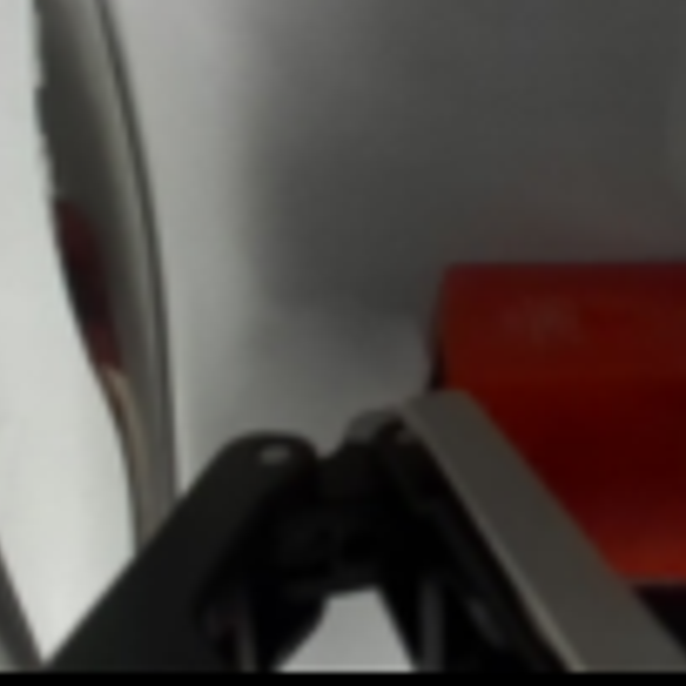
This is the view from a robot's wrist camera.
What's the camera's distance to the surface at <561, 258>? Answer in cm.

15.9 centimetres.

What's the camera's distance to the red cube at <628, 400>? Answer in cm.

11.6 centimetres.

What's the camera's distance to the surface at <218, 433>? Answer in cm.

18.2 centimetres.

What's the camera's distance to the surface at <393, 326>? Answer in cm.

16.8 centimetres.

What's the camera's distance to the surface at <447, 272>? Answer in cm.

16.1 centimetres.

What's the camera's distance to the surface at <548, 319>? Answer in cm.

13.3 centimetres.

